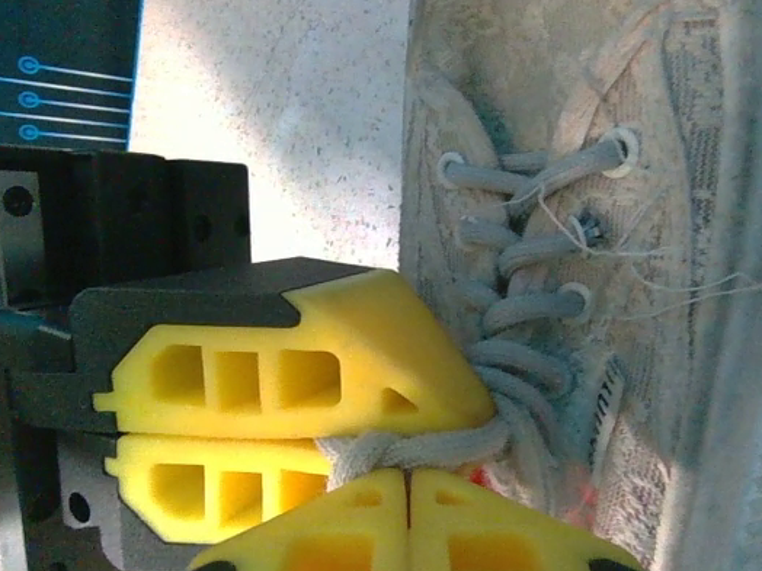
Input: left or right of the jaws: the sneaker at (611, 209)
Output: right
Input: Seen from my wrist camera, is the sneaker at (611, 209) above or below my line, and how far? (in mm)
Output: 40 up
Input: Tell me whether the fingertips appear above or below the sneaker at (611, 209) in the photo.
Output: below
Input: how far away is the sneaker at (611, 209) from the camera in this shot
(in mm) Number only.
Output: 101
